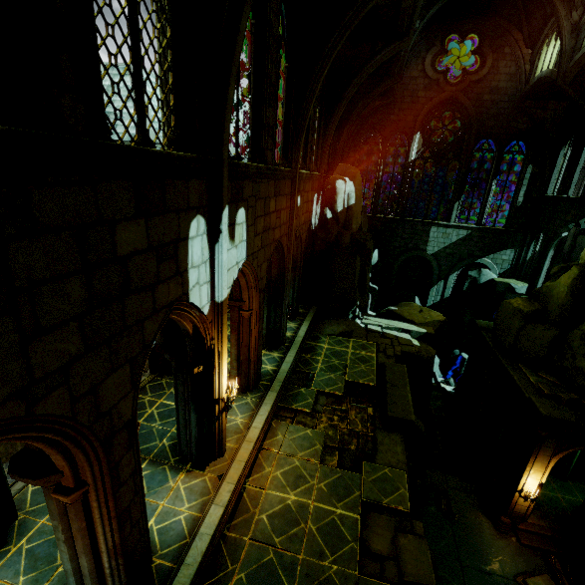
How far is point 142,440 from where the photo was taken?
8509 mm

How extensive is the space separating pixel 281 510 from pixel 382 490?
8.40 ft

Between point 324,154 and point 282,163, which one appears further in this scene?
point 324,154

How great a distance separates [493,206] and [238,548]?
57.2m

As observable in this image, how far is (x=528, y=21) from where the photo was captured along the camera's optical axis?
20894 millimetres

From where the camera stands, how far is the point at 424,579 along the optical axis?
626 centimetres

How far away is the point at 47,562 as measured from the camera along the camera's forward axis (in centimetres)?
587

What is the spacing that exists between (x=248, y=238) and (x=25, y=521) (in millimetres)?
7412

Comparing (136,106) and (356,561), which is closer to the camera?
(136,106)

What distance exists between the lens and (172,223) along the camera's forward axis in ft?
15.9

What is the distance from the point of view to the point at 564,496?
1598 cm

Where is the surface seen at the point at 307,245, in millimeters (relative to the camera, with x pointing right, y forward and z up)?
(839, 17776, 2634)

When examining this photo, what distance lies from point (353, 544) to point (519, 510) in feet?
41.1

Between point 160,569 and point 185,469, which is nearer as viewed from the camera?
point 160,569

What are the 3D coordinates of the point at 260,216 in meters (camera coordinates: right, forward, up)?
(-0.86, 8.63, 2.06)

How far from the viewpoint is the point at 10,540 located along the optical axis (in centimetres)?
616

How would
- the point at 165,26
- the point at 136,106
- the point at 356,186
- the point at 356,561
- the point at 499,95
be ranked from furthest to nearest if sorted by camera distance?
the point at 499,95
the point at 356,186
the point at 356,561
the point at 165,26
the point at 136,106

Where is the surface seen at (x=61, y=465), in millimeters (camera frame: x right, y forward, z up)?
(-2798, 3938, -2095)

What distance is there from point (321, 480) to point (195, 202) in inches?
282

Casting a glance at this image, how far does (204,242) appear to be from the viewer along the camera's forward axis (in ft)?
19.3

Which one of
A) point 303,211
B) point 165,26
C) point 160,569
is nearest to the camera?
point 165,26

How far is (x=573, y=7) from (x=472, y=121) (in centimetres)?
786

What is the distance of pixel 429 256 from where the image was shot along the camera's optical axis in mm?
27732
